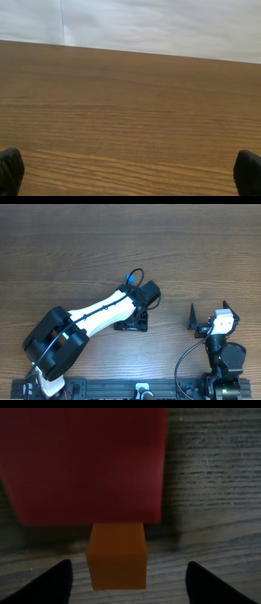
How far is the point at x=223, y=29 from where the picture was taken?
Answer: 57.5 cm.
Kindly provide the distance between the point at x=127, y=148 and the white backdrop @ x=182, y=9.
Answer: 39.6 cm.
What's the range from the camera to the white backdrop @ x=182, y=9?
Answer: 55.4 cm.
